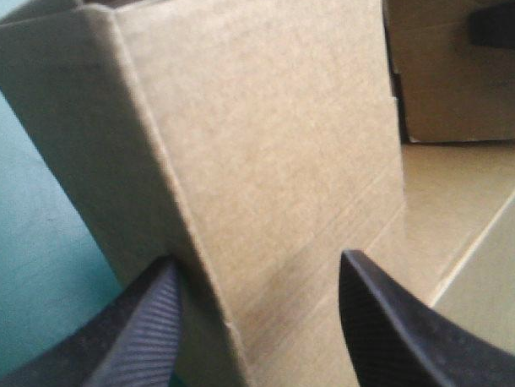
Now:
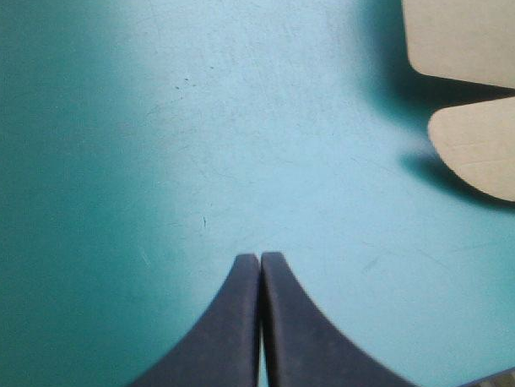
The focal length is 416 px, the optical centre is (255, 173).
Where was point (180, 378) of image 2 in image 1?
on the gripper
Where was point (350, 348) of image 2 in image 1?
on the gripper
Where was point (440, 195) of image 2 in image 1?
out of view
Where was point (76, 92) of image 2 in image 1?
out of view
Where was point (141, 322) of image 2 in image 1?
out of view
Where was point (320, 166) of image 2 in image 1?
out of view
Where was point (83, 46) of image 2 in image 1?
out of view
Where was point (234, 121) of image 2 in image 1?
out of view
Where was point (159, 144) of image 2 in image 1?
out of view
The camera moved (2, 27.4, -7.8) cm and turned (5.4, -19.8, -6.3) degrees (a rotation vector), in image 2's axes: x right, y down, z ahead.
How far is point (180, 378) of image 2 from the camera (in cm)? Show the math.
Same point in image 1: it moves with the camera, so can't triangulate
Depth: about 6.2 cm
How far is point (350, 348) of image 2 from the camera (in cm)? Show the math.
Same point in image 1: it moves with the camera, so can't triangulate
Depth: about 7.1 cm
